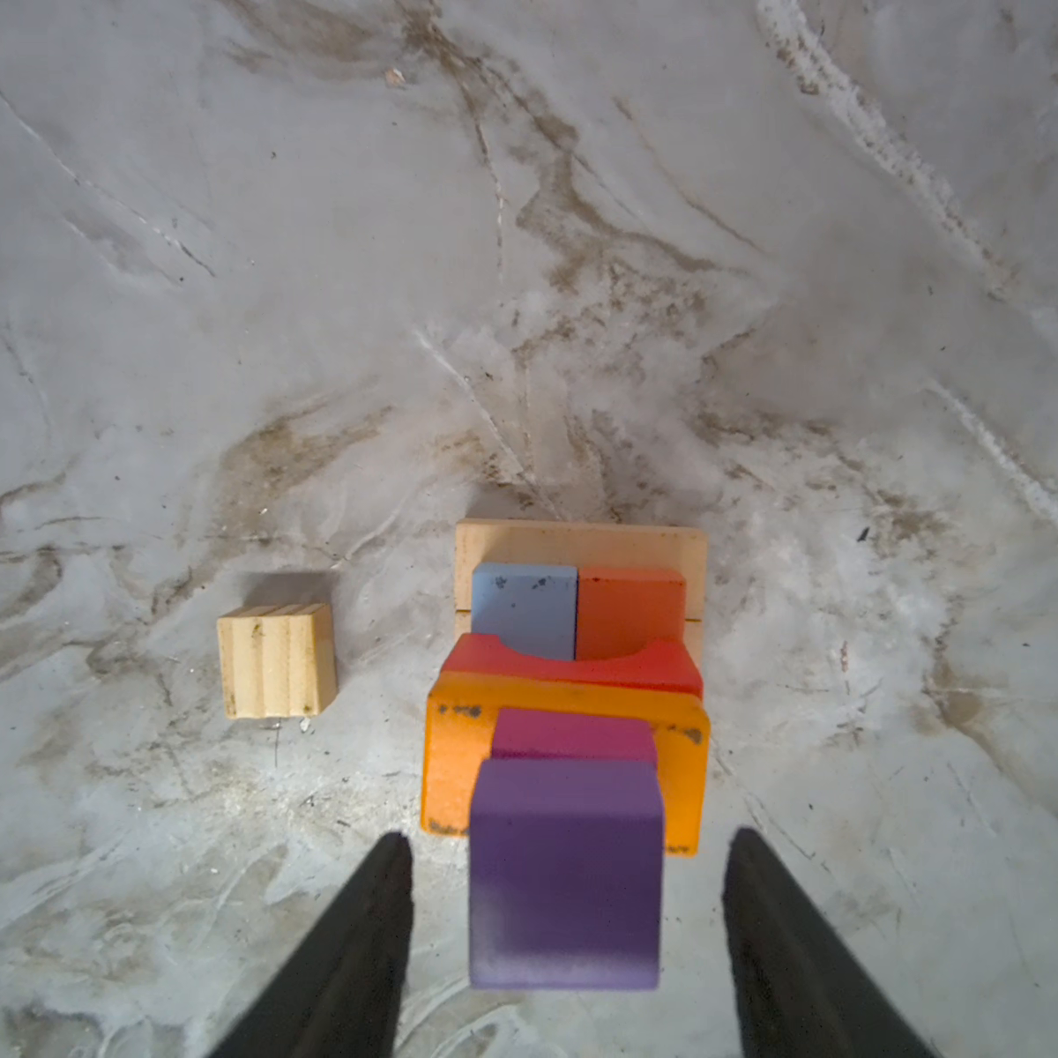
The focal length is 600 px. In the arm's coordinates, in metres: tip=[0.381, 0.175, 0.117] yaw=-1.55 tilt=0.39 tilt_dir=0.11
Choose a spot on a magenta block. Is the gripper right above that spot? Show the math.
Magenta block: at (533, 736)
Spot straight below the gripper: (564, 864)
Gap right in the picture ~ -0.007 m
Gap up in the picture ~ 0.013 m
Picture right, in the arm's axes = (cos(yaw), sin(yaw)) = (cos(-1.55), sin(-1.55)) = (0.021, -1.000)
Picture up, in the arm's axes = (-sin(yaw), cos(yaw)) = (1.000, 0.021)
Move = gap right * picture right + gap up * picture up = -0.007 * (0.021, -1.000) + 0.013 * (1.000, 0.021) = (0.013, 0.007) m
New position = tip + move = (0.381, 0.175) + (0.013, 0.007) = (0.394, 0.182) m
Length of the move = sqrt(0.013**2 + 0.007**2) = 0.015 m
Lined up (within 0.02 m)? 0.015 < 0.02, so yes
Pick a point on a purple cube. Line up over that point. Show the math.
Purple cube: at (569, 821)
Spot straight below the gripper: (564, 864)
Gap right in the picture ~ 0.001 m
Gap up in the picture ~ 0.010 m
Picture right, in the arm's axes = (cos(yaw), sin(yaw)) = (cos(-1.55), sin(-1.55)) = (0.021, -1.000)
Picture up, in the arm's axes = (-sin(yaw), cos(yaw)) = (1.000, 0.021)
Move = gap right * picture right + gap up * picture up = 0.001 * (0.021, -1.000) + 0.010 * (1.000, 0.021) = (0.010, -0.001) m
New position = tip + move = (0.381, 0.175) + (0.010, -0.001) = (0.391, 0.174) m
Length of the move = sqrt(0.010**2 + (-0.001)**2) = 0.010 m
Already lined up (within 0.02 m)? 0.010 < 0.02, so yes
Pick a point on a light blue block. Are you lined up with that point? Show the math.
Light blue block: at (522, 597)
Spot straight below the gripper: (564, 864)
Gap right in the picture ~ -0.014 m
Gap up in the picture ~ 0.026 m
Picture right, in the arm's axes = (cos(yaw), sin(yaw)) = (cos(-1.55), sin(-1.55)) = (0.021, -1.000)
Picture up, in the arm's axes = (-sin(yaw), cos(yaw)) = (1.000, 0.021)
Move = gap right * picture right + gap up * picture up = -0.014 * (0.021, -1.000) + 0.026 * (1.000, 0.021) = (0.026, 0.015) m
New position = tip + move = (0.381, 0.175) + (0.026, 0.015) = (0.407, 0.190) m
Length of the move = sqrt(0.026**2 + 0.015**2) = 0.030 m
Lined up (within 0.02 m)? 0.030 >= 0.02, so no
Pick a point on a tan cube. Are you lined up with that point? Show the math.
Tan cube: at (275, 641)
Spot straight below the gripper: (564, 864)
Gap right in the picture ~ -0.090 m
Gap up in the picture ~ 0.011 m
Picture right, in the arm's axes = (cos(yaw), sin(yaw)) = (cos(-1.55), sin(-1.55)) = (0.021, -1.000)
Picture up, in the arm's axes = (-sin(yaw), cos(yaw)) = (1.000, 0.021)
Move = gap right * picture right + gap up * picture up = -0.090 * (0.021, -1.000) + 0.011 * (1.000, 0.021) = (0.009, 0.090) m
New position = tip + move = (0.381, 0.175) + (0.009, 0.090) = (0.390, 0.265) m
Length of the move = sqrt(0.009**2 + 0.090**2) = 0.090 m
Lined up (within 0.02 m)? 0.090 >= 0.02, so no
